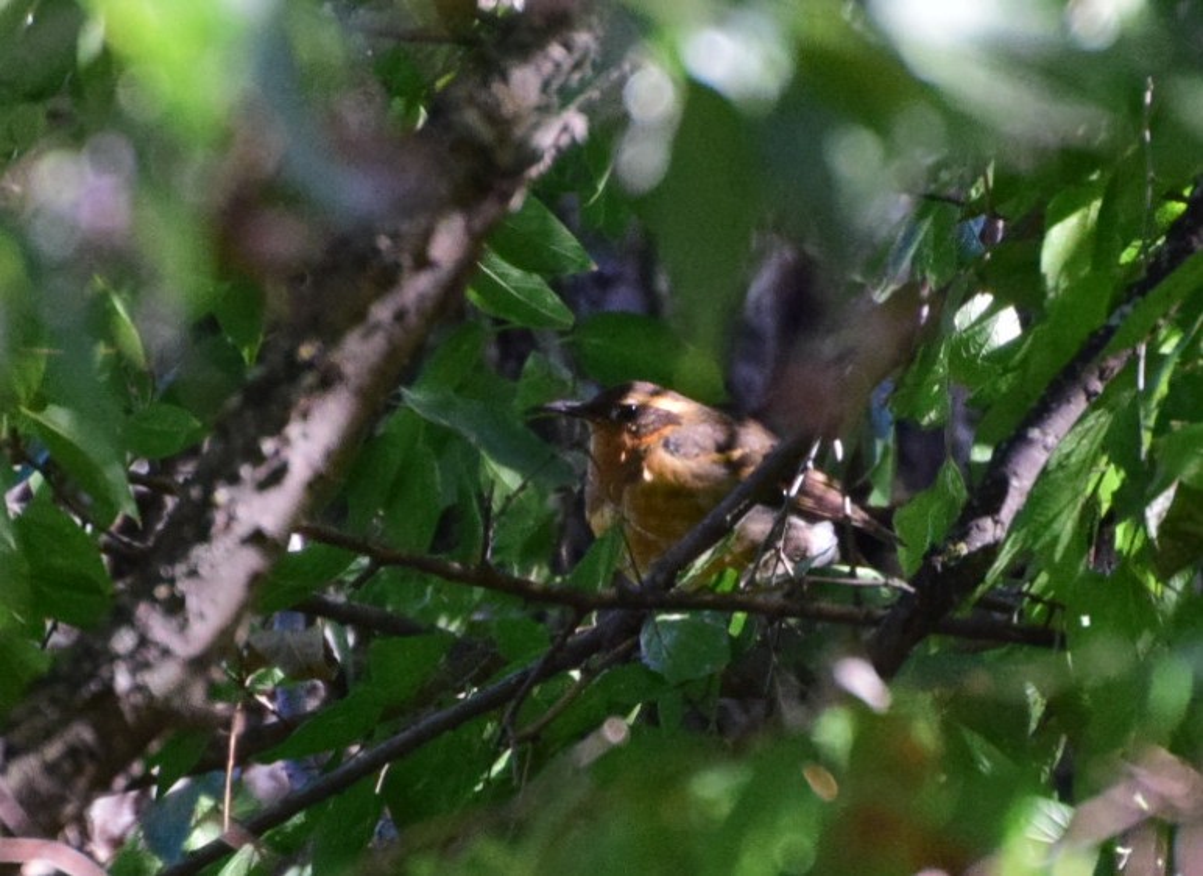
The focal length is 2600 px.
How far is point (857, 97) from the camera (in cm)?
89.3
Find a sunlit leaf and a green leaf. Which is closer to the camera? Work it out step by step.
Sunlit leaf: at (63, 566), depth: about 131.3 cm
Green leaf: at (708, 217), depth: about 89.5 cm
Depths: 89.5 < 131.3
Closer: green leaf
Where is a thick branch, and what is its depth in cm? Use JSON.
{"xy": [659, 600], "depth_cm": 136.0}
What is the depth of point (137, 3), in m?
0.879
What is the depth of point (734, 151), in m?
0.896
